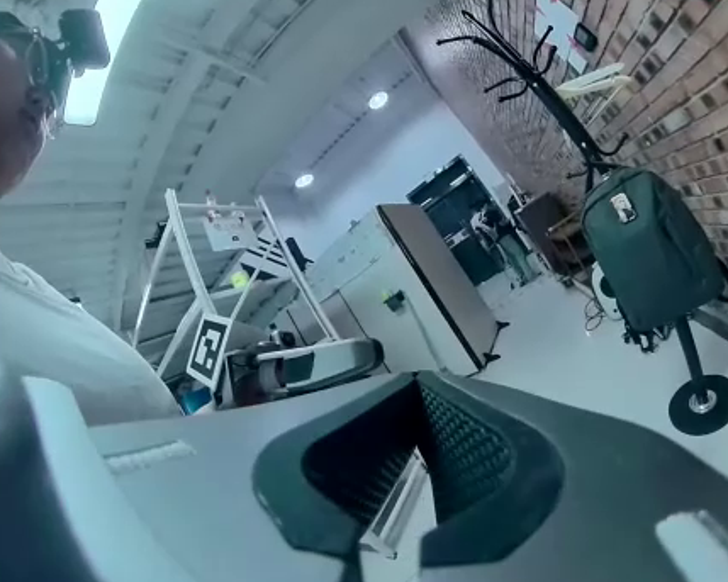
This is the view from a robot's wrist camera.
Operator: distance the point at [586, 51] and the point at [625, 190]
[a] 63.0 cm [b] 36.2 cm
Robot: a
Operator: Do you think the point at [453, 318] or the point at [593, 219] is closer to the camera?
[a] the point at [453, 318] [b] the point at [593, 219]
Robot: b
Operator: Depth-wise, the point at [467, 328] or the point at [586, 51]: which comes first?
[a] the point at [467, 328] [b] the point at [586, 51]
Robot: b
Operator: quick check: the point at [625, 190] or the point at [223, 43] closer to cam?
[a] the point at [223, 43] [b] the point at [625, 190]
Robot: b
Operator: What's the depth to the point at [548, 324]?
[a] 601.2 cm [b] 115.2 cm [c] 199.8 cm [d] 346.6 cm
Robot: c
Operator: I'd like to know the distance between the point at [548, 324] and the point at [453, 318].
[a] 184.4 cm [b] 92.9 cm
Robot: b
Operator: Checking: how far is the point at [593, 219] from the point at [223, 43]?
[a] 443.3 cm [b] 663.9 cm [c] 296.0 cm [d] 197.7 cm
Robot: d
